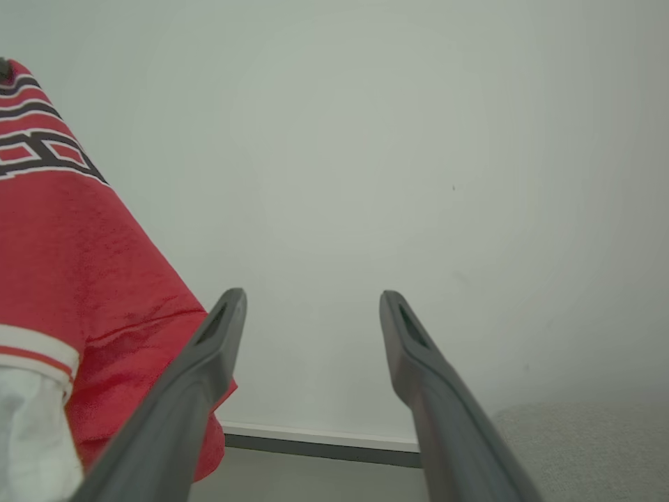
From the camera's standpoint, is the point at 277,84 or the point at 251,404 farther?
the point at 251,404

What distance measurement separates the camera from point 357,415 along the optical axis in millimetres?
717

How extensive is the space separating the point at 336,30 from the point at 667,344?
792 millimetres

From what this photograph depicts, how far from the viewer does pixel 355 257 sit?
2.135 feet

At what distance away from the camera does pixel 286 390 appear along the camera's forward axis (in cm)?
73.2

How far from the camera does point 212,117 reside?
2.108ft

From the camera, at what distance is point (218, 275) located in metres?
0.701

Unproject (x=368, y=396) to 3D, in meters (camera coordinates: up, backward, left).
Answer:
(-0.311, -0.704, -0.071)

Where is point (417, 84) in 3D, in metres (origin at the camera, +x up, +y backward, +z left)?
(0.270, -0.581, -0.133)

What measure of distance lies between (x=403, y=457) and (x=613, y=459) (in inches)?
19.42

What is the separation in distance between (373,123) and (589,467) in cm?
54.5

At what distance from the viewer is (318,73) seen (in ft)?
1.971

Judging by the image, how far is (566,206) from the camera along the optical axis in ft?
1.902

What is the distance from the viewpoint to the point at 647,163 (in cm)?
54.9

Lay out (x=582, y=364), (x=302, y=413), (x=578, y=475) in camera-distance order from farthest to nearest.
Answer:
(x=302, y=413), (x=582, y=364), (x=578, y=475)

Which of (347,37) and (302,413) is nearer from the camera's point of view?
(347,37)

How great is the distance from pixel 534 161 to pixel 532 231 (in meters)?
0.114
